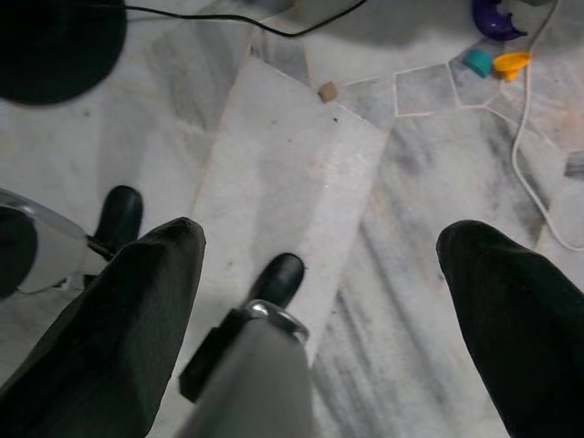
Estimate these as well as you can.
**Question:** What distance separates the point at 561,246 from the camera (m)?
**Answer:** Around 0.664 metres.

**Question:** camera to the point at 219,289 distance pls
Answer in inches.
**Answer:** Around 25.8 inches.

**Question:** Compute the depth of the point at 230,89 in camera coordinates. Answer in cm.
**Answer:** Around 66.0 centimetres.

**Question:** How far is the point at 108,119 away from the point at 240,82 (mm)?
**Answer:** Around 243 millimetres.

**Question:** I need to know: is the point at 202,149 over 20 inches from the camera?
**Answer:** Yes.

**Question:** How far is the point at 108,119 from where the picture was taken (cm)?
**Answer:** Around 65.5 centimetres.

